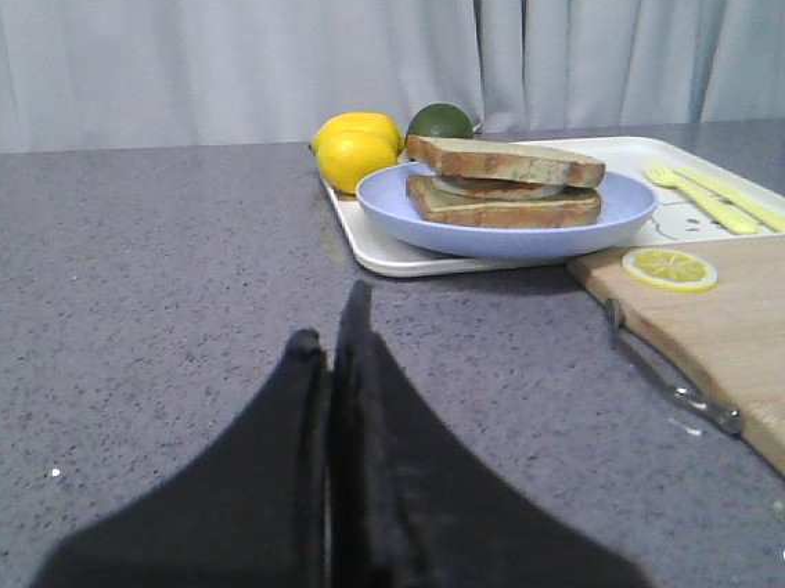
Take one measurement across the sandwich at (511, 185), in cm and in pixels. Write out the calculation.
True size ≈ 15.2 cm
Edge pixels: (408, 178), (598, 192)
Size in pixels = √((598 − 408)² + (192 − 178)²) = 191 px
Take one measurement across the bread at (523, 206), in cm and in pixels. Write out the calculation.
True size ≈ 14.2 cm
Edge pixels: (410, 197), (598, 212)
Size in pixels = √((598 − 410)² + (212 − 197)²) = 189 px
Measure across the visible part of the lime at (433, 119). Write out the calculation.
True size ≈ 5.5 cm
Edge pixels: (413, 118), (470, 121)
Size in pixels = √((470 − 413)² + (121 − 118)²) = 57 px
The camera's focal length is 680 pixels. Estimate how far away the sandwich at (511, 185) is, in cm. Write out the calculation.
Depth = focal length × true size / size in pixels = 680 × 15.2 / 191 = 54.1 cm
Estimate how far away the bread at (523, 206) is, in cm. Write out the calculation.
Depth = focal length × true size / size in pixels = 680 × 14.2 / 189 = 51.1 cm
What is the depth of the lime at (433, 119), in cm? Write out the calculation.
Depth = focal length × true size / size in pixels = 680 × 5.5 / 57 = 65.6 cm
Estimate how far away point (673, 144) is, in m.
0.779
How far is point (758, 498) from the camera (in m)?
0.291
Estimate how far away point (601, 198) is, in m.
0.516
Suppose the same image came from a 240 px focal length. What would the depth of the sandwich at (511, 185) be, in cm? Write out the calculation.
Depth = focal length × true size / size in pixels = 240 × 15.2 / 191 = 19.1 cm
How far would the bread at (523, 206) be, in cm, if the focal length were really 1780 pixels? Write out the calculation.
Depth = focal length × true size / size in pixels = 1780 × 14.2 / 189 = 133.7 cm
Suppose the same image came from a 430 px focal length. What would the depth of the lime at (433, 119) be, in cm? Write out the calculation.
Depth = focal length × true size / size in pixels = 430 × 5.5 / 57 = 41.5 cm
